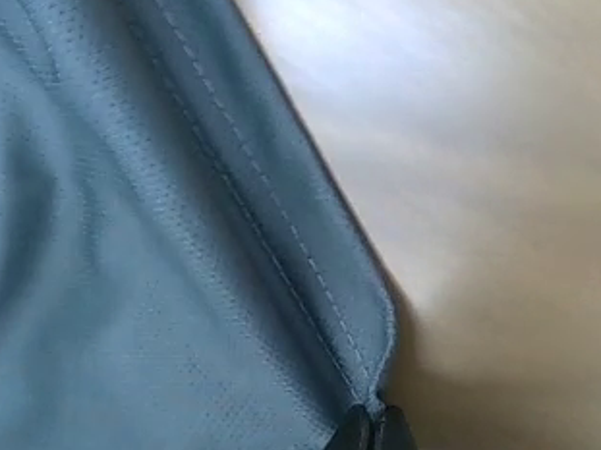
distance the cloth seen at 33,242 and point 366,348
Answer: 72mm.
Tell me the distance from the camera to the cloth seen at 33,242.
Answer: 164mm.
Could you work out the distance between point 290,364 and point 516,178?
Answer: 56mm.
